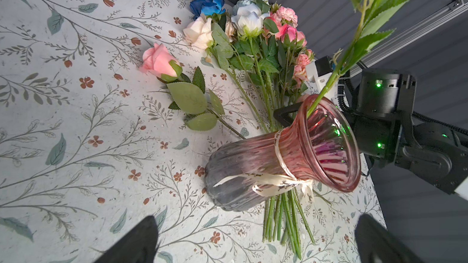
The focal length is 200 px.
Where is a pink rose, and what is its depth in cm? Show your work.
Location: (157, 57)
Opposite edges: (158, 76), (165, 46)
Span in the image = sqrt((165 - 158)**2 + (76 - 46)**2) = 31 px
Actual span ~ 4.6 cm
Depth = focal length * actual span / span in the image = 200 * 4.6 / 31 = 29.7 cm
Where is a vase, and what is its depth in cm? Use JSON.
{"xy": [251, 155], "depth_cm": 25.0}
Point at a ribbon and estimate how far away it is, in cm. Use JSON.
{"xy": [279, 183], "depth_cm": 22.7}
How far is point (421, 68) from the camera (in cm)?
72.6
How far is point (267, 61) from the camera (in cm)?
46.1
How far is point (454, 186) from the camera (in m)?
0.26
